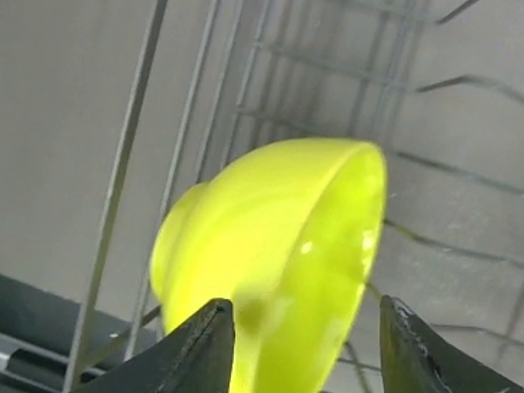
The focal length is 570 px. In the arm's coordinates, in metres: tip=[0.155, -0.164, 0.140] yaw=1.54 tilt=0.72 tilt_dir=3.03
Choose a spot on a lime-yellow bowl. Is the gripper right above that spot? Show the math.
Lime-yellow bowl: at (279, 250)
Going straight down, the gripper lands at: (290, 233)
Gap right in the picture ≈ -0.005 m
Gap up in the picture ≈ 0.015 m, after correcting for the viewing angle (in raw pixels, the point is below the landing spot)
Picture right, in the arm's axes = (cos(yaw), sin(yaw)) = (cos(1.54), sin(1.54)) = (0.031, 1.000)
Picture up, in the arm's axes = (-sin(yaw), cos(yaw)) = (-1.000, 0.031)
Move = gap right · picture right + gap up · picture up = -0.005 · (0.031, 1.000) + 0.015 · (-1.000, 0.031) = (-0.015, -0.005) m
New position = tip + move = (0.155, -0.164) + (-0.015, -0.005) = (0.140, -0.169) m
Length of the move = √((-0.015)² + (-0.005)²) = 0.016 m
Lined up (within 0.02 m)? 0.016 < 0.02, so yes
